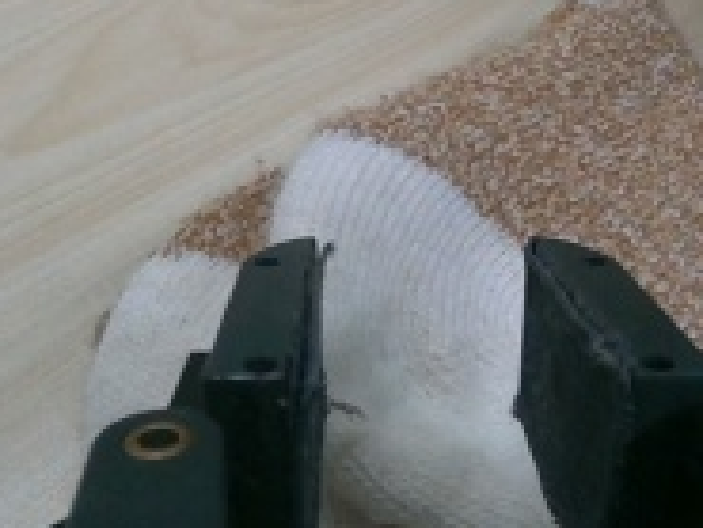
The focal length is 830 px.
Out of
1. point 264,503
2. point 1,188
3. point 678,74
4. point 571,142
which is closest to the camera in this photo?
point 264,503

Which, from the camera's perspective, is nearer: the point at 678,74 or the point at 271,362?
the point at 271,362

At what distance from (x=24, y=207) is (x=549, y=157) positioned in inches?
5.24

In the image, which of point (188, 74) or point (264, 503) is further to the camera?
point (188, 74)

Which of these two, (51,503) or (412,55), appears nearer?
(51,503)

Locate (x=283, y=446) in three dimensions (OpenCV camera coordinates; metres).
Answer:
(-0.006, 0.016, 0.073)

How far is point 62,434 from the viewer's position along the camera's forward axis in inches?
6.76

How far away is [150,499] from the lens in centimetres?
6.2

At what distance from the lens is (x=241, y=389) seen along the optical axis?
72 mm

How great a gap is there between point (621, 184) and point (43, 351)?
152 millimetres

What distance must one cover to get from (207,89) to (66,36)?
0.043 m

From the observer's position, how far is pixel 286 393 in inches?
2.88

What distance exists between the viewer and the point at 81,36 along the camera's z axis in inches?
9.25

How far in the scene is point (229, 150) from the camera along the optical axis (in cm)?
22.1

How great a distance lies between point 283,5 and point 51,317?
12.7 centimetres

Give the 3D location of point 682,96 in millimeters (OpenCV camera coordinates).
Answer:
(98, -50, 244)

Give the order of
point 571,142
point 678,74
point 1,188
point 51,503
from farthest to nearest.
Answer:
point 678,74 > point 571,142 > point 1,188 > point 51,503

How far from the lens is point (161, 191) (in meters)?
0.210

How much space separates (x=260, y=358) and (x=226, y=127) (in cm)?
15.9

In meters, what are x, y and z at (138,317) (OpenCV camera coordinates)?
(-0.046, 0.011, 0.179)

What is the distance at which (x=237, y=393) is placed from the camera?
73mm

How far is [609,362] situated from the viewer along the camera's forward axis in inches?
2.93

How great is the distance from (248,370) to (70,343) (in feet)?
0.398
